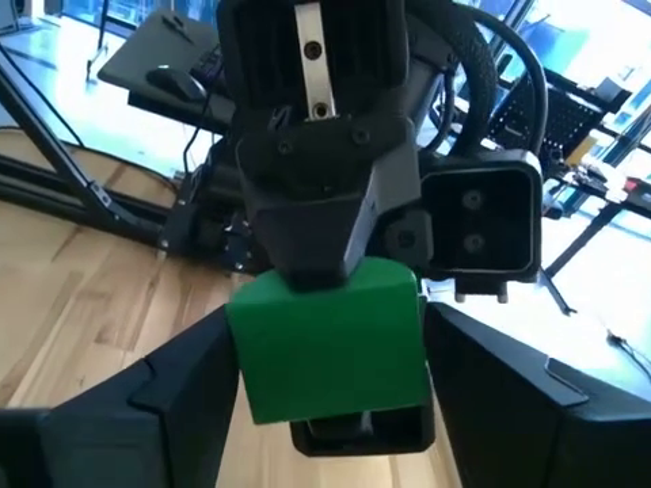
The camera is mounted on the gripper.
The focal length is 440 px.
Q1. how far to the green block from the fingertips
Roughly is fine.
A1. about 2 cm

